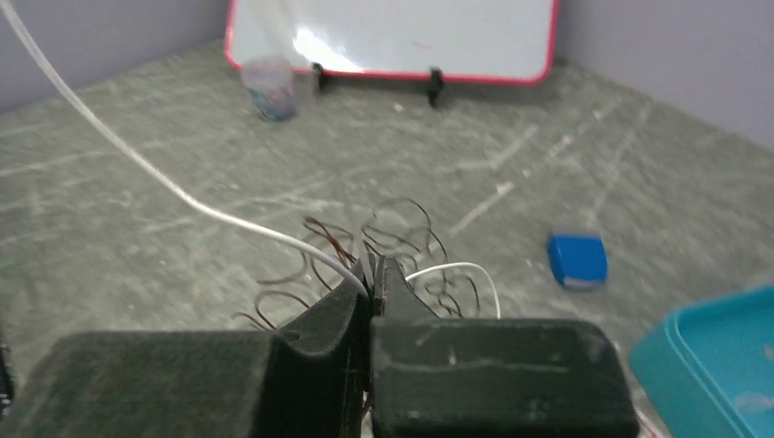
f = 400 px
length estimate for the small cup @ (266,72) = 7.4 centimeters
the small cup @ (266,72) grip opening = 5.0 centimeters
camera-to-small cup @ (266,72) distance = 45.7 centimeters
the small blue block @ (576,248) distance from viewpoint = 33.7 centimeters
